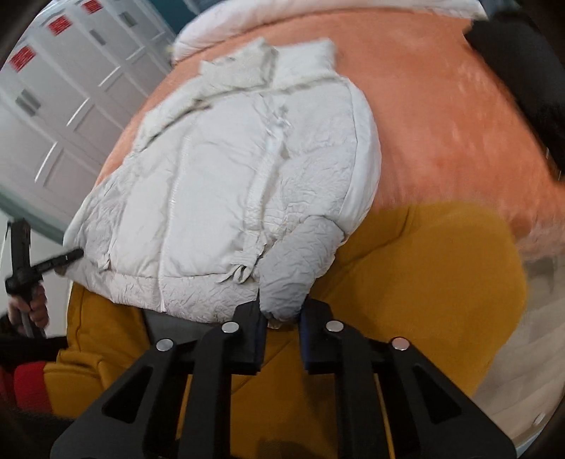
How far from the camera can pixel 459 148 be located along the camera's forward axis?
0.180 m

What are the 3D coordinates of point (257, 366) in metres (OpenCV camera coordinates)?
(-0.009, 0.048, 0.067)

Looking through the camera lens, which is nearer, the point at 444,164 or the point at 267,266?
the point at 267,266

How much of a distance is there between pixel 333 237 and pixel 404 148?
17.0 centimetres

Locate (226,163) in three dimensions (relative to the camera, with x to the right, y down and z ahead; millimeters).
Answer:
(-60, -72, 221)

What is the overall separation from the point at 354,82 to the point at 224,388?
1.274 ft

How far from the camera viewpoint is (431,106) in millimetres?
214

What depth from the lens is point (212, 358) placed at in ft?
0.203

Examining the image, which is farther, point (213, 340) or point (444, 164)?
point (444, 164)

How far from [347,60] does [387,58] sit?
0.083 meters

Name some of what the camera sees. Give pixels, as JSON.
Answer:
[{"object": "mustard-yellow cloth", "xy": [441, 268]}, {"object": "black garment", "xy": [522, 81]}, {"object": "white puffer jacket", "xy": [219, 176]}]

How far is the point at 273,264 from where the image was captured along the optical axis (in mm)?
105

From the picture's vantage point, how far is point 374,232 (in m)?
0.157

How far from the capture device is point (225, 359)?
0.065m

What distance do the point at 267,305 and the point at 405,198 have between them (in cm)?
16.7

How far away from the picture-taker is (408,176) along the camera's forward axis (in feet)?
0.629

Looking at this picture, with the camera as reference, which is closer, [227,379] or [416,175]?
[227,379]

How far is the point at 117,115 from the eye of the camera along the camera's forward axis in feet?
3.572
